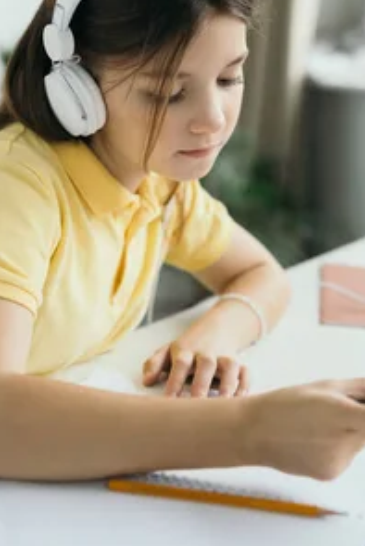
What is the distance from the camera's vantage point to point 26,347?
0.81 metres

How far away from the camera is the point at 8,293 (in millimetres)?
799

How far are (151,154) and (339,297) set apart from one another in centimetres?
37

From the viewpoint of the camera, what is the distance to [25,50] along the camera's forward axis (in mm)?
1022

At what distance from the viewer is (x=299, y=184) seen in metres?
2.82

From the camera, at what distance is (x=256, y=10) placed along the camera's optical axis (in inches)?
39.3

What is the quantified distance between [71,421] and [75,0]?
42cm

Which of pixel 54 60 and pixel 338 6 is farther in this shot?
pixel 338 6

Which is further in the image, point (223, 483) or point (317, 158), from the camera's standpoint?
point (317, 158)

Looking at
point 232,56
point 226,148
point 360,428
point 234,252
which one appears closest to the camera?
point 360,428

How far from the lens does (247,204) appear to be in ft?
8.84

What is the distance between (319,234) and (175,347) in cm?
199

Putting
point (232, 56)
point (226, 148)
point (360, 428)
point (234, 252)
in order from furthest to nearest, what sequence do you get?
1. point (226, 148)
2. point (234, 252)
3. point (232, 56)
4. point (360, 428)

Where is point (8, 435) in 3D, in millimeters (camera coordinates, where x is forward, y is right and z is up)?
(702, -122, -114)

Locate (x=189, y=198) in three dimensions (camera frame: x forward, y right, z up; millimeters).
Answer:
(1234, 9, 95)

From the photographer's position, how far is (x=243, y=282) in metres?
1.17

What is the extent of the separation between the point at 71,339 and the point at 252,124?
1.91 meters

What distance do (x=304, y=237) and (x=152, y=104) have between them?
2.00 m

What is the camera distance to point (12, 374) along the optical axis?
0.74 metres

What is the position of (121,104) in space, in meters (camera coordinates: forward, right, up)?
(0.94, -0.06, 0.17)

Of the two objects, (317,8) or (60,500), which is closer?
(60,500)

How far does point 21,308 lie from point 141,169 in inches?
10.8

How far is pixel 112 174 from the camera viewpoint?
1028mm
